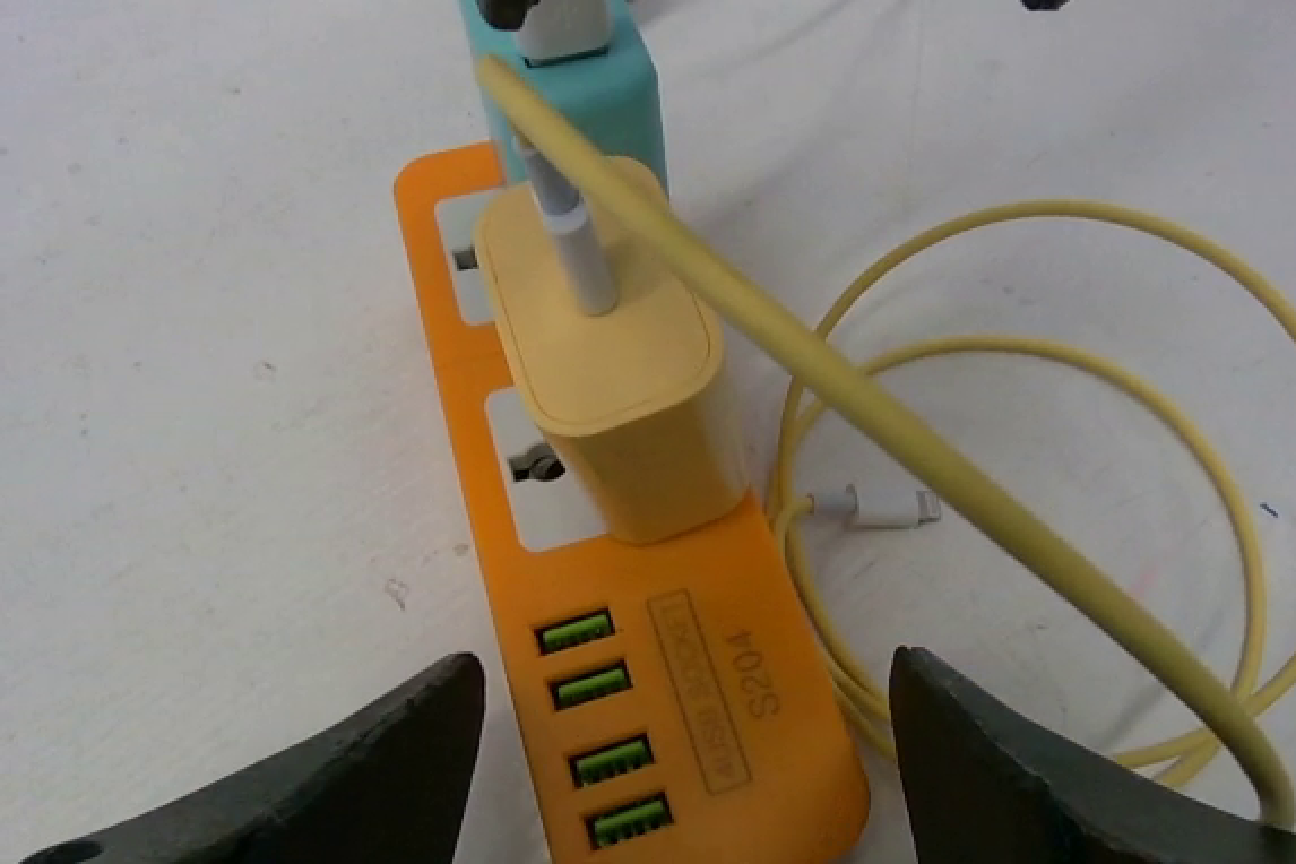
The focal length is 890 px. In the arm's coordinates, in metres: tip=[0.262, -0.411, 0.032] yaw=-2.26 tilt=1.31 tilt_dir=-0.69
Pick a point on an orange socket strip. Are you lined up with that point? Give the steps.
Orange socket strip: at (695, 774)
Where the gripper would land if lowered vertically: (689, 673)
Offset right in the image ≈ 0.002 m
Offset up in the image ≈ -0.018 m
Image right, in the arm's axes = (cos(yaw), sin(yaw)) = (cos(-2.26), sin(-2.26)) = (-0.636, -0.772)
Image up, in the arm's axes = (-sin(yaw), cos(yaw)) = (0.772, -0.636)
Move = offset right × image right + offset up × image up = 0.002 × (-0.636, -0.772) + (-0.018) × (0.772, -0.636) = (-0.015, 0.010) m
Goal = tip + move = (0.262, -0.411) + (-0.015, 0.010) = (0.247, -0.401) m
Length of the move = √((-0.015)² + 0.010²) = 0.018 m
Lined up (within 0.02 m)? 0.018 < 0.02, so yes
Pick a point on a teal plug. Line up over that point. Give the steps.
Teal plug: at (605, 91)
Where the gripper would land if lowered vertically: (689, 673)
Offset right in the image ≈ -0.012 m
Offset up in the image ≈ 0.073 m
Image right, in the arm's axes = (cos(yaw), sin(yaw)) = (cos(-2.26), sin(-2.26)) = (-0.636, -0.772)
Image up, in the arm's axes = (-sin(yaw), cos(yaw)) = (0.772, -0.636)
Move = offset right × image right + offset up × image up = -0.012 × (-0.636, -0.772) + 0.073 × (0.772, -0.636) = (0.064, -0.037) m
Goal = tip + move = (0.262, -0.411) + (0.064, -0.037) = (0.326, -0.448) m
Length of the move = √(0.064² + (-0.037)²) = 0.074 m
Lined up already (within 0.02 m)? 0.074 ≥ 0.02, so no
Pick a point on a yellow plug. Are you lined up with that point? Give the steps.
Yellow plug: at (625, 390)
Where the gripper would land if lowered vertically: (689, 673)
Offset right in the image ≈ -0.007 m
Offset up in the image ≈ 0.021 m
Image right, in the arm's axes = (cos(yaw), sin(yaw)) = (cos(-2.26), sin(-2.26)) = (-0.636, -0.772)
Image up, in the arm's axes = (-sin(yaw), cos(yaw)) = (0.772, -0.636)
Move = offset right × image right + offset up × image up = -0.007 × (-0.636, -0.772) + 0.021 × (0.772, -0.636) = (0.021, -0.008) m
Goal = tip + move = (0.262, -0.411) + (0.021, -0.008) = (0.283, -0.419) m
Length of the move = √(0.021² + (-0.008)²) = 0.022 m
Lined up (within 0.02 m)? 0.022 ≥ 0.02, so no
